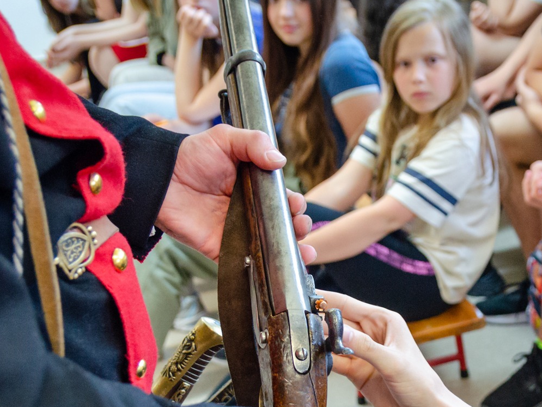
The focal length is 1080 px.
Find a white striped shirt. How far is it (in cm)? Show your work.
Position in the image: (444, 198)
Opposite edges: (379, 109), (475, 279)
Size in pixels = sqrt((475 - 379)^2 + (279 - 109)^2) = 195 px
True size: about 35.1 cm
Distance = focal length * true size / size in pixels = 1080 * 35.1 / 195 = 194.4 cm
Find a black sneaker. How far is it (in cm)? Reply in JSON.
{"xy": [537, 387], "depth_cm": 196.8}
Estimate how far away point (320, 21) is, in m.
2.21
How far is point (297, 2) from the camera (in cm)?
219.8
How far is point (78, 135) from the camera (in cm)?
94.6
